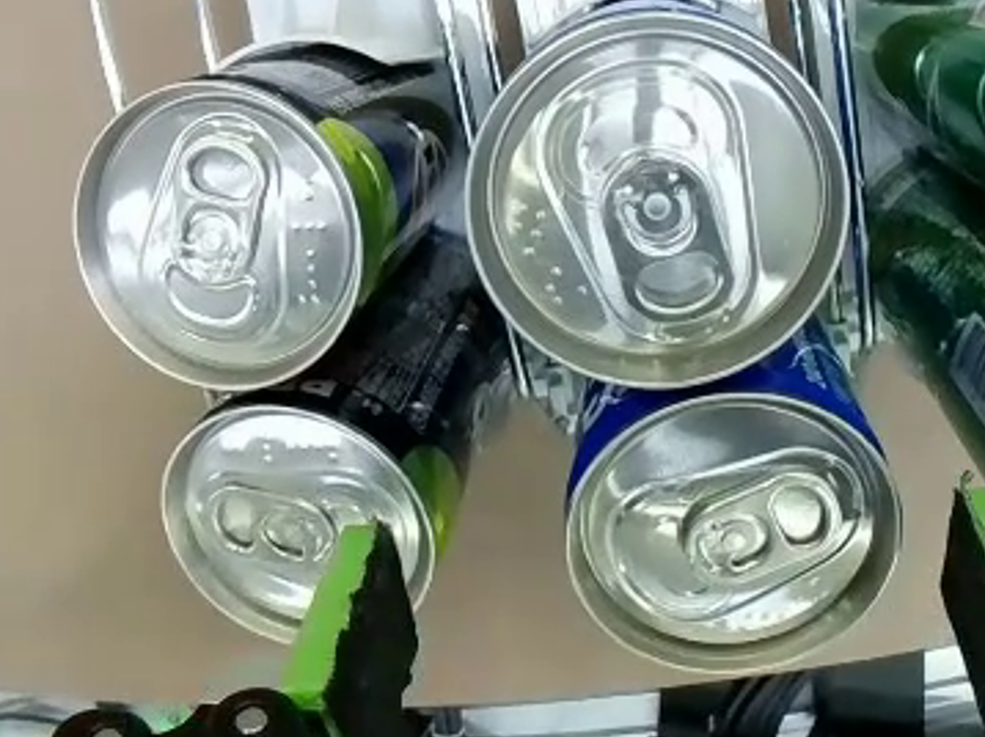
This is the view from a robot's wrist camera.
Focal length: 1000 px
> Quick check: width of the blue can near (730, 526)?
5.0 centimetres
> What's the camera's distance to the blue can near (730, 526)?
14.3 centimetres
